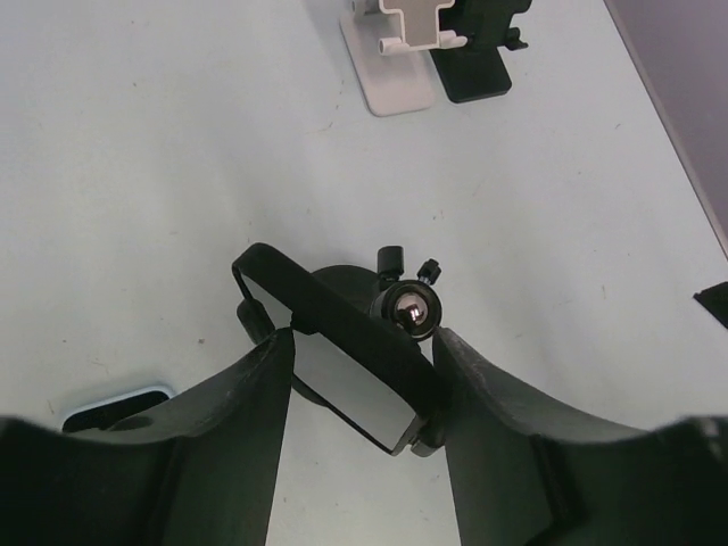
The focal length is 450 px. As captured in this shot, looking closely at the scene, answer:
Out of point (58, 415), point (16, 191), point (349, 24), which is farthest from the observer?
point (349, 24)

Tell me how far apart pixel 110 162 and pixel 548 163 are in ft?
1.294

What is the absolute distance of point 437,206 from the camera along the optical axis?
0.402 m

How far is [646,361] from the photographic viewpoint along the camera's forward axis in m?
0.422

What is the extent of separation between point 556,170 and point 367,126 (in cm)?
19.6

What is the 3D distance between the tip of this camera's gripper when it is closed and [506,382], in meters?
0.063

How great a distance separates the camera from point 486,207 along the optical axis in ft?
1.359

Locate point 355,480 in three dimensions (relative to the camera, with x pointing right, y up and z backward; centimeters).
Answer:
(-0.9, -15.5, -33.6)

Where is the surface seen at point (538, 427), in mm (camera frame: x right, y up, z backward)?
(26, -23, -67)

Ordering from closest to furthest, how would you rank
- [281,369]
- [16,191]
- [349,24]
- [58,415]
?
1. [281,369]
2. [58,415]
3. [16,191]
4. [349,24]

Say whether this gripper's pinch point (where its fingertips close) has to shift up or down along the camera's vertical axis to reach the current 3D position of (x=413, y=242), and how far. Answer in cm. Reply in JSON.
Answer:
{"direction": "up", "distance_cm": 4.7}

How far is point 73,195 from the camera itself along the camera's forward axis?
331mm

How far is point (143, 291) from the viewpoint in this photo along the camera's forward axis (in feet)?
1.077

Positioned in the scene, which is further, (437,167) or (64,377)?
(437,167)

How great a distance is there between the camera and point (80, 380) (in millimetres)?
306

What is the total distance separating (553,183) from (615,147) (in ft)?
0.316

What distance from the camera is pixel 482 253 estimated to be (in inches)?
15.86

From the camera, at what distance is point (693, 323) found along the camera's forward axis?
0.444 m

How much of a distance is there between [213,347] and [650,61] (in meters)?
0.611

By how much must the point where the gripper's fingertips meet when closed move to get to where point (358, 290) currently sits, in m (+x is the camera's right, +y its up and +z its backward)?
(-0.005, 0.007, -0.205)

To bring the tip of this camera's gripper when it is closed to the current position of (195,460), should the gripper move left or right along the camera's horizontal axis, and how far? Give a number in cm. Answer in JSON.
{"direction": "left", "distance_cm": 2.5}

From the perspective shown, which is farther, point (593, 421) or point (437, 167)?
point (437, 167)

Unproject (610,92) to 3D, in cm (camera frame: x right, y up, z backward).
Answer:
(26.6, 20.2, -48.3)

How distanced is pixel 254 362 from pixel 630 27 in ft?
2.199

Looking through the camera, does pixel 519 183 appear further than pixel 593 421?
Yes

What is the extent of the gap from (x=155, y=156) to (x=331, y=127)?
0.148 metres

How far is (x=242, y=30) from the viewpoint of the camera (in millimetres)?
393
